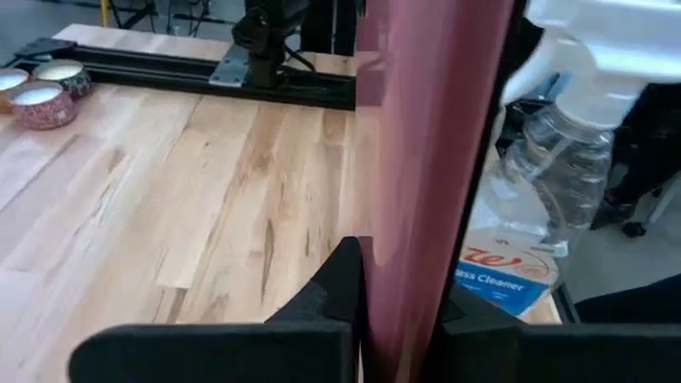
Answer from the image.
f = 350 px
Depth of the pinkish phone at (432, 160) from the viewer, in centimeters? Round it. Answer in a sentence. That's 5 cm.
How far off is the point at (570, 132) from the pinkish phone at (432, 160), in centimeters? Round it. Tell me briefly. Straight line: 18 cm.
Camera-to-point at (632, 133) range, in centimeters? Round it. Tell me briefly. 57 cm.
